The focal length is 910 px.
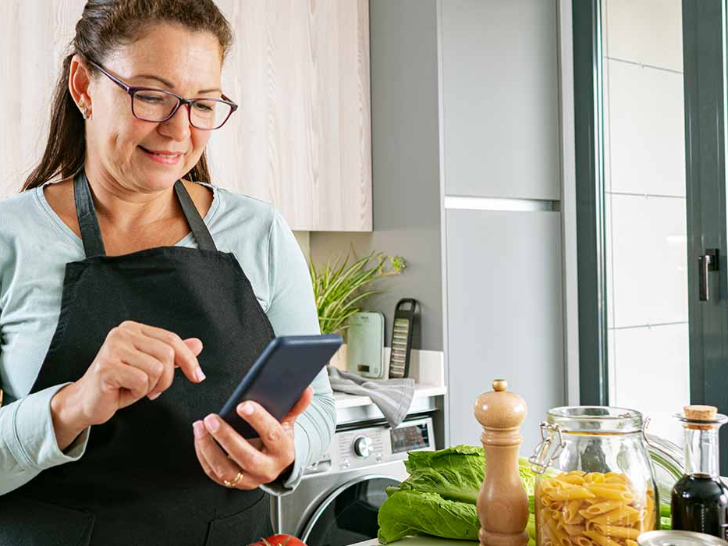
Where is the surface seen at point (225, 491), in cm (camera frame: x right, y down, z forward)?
(-19, 30, 124)

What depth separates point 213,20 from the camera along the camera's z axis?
123cm

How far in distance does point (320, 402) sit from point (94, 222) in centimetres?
41

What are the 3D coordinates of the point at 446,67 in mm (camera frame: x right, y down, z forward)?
(265, -665, 2974)

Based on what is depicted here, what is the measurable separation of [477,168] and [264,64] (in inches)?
30.6

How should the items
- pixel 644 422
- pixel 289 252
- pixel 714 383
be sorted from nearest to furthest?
pixel 644 422 < pixel 289 252 < pixel 714 383

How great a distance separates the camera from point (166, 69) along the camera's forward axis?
1.15 metres

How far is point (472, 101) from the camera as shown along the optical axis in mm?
3035

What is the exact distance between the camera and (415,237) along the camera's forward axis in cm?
301

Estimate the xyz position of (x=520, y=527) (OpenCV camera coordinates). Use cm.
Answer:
(17, 29, 104)

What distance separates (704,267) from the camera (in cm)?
282

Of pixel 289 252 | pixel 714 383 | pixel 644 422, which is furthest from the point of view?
pixel 714 383

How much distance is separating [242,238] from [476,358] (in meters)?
1.81

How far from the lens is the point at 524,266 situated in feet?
10.4

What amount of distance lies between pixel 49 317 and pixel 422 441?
6.14 ft

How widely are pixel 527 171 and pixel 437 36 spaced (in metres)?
0.58

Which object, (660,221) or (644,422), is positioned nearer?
(644,422)

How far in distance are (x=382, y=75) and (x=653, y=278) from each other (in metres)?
1.12

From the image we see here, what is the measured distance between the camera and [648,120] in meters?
3.03

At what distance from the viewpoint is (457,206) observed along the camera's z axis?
3010 mm

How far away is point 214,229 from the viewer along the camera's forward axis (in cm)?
132

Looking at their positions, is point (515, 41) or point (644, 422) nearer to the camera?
point (644, 422)

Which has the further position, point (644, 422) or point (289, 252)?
point (289, 252)
